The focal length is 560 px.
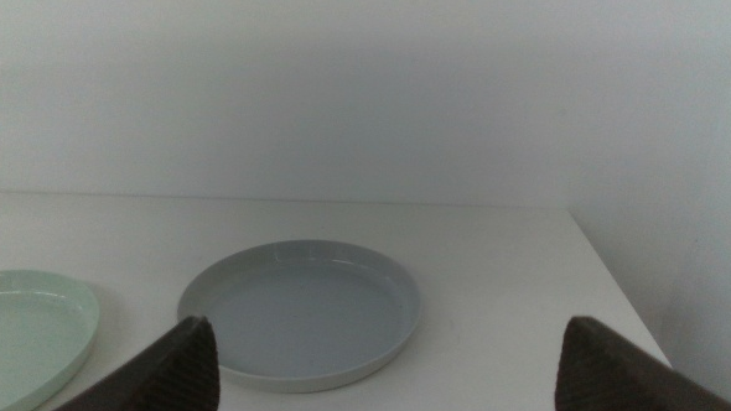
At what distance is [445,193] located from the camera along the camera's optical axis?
650 mm

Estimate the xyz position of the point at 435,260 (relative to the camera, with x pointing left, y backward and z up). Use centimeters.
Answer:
(-6.7, -54.0, -5.3)

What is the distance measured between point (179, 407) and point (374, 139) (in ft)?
1.778

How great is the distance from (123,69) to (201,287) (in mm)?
287

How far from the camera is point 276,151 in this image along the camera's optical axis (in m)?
0.633

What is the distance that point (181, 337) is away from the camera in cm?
10.3

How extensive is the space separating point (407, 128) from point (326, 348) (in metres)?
0.295

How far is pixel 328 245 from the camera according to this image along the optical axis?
0.516 metres

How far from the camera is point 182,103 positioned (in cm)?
61.2

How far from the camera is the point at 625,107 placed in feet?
1.984

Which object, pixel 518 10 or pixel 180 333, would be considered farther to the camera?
pixel 518 10

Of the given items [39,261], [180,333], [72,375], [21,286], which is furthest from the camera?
[39,261]

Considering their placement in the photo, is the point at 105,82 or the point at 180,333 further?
the point at 105,82

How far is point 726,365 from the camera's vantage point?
56.0 cm

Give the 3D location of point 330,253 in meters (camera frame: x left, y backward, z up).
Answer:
(0.033, -0.516, -0.044)

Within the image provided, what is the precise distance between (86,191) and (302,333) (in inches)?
15.16

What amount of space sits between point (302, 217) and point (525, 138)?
0.855 ft

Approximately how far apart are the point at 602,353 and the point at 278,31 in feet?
1.770

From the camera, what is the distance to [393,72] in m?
0.596

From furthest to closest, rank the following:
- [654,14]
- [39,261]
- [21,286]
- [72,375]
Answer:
1. [654,14]
2. [39,261]
3. [21,286]
4. [72,375]

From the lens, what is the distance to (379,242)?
573 millimetres

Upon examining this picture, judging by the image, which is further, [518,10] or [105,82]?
[105,82]

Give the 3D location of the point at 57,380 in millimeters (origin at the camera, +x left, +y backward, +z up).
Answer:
(194, -348, -110)
